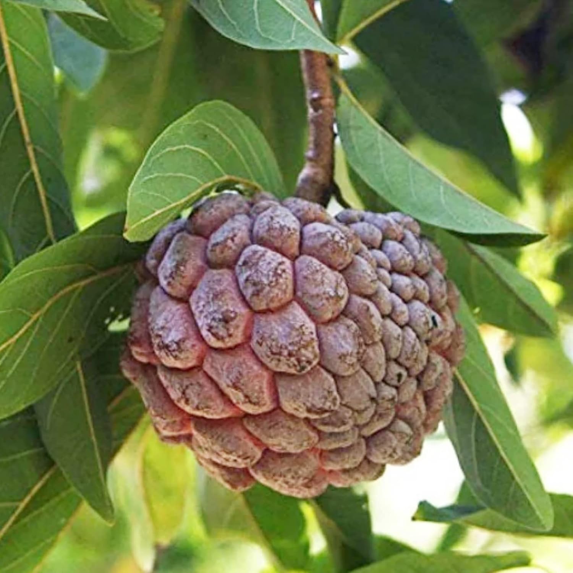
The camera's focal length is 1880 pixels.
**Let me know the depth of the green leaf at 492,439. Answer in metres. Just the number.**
0.49

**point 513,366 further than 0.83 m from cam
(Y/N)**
N.

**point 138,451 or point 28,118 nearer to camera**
point 28,118

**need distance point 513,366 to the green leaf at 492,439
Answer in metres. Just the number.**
0.14

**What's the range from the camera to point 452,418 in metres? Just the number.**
0.50

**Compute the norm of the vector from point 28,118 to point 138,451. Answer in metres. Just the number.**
0.13

